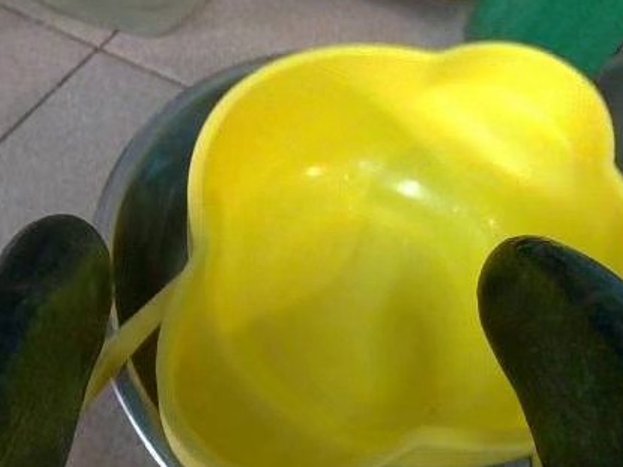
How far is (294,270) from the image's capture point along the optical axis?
6.72 inches

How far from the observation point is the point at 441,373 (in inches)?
6.37

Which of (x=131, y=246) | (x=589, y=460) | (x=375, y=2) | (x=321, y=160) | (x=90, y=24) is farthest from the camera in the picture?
(x=375, y=2)

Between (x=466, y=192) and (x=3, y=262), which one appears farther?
(x=466, y=192)

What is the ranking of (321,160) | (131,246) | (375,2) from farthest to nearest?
(375,2) → (321,160) → (131,246)

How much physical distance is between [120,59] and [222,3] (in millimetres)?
53

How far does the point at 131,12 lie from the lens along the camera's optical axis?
0.759 ft

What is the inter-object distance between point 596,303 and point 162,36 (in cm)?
20.7

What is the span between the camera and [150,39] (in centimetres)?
23.8

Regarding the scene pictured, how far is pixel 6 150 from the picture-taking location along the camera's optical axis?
0.195 m

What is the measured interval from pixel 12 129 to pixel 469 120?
0.151m

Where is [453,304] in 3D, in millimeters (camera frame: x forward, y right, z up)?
(175, 40, -20)

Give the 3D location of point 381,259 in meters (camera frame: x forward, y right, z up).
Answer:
(0.180, 0.020, -0.008)

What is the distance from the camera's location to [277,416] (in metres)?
0.138

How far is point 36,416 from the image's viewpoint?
0.221ft

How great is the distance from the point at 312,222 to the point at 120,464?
0.084 m

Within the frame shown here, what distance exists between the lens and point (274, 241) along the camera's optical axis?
0.171 meters

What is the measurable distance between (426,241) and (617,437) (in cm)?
11.4

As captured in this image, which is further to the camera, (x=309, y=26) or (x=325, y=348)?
(x=309, y=26)

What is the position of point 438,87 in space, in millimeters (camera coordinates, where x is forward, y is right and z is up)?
(175, 35, 42)

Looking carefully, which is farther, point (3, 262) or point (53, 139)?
point (53, 139)

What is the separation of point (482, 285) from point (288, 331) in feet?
0.218

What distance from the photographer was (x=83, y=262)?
0.284 ft
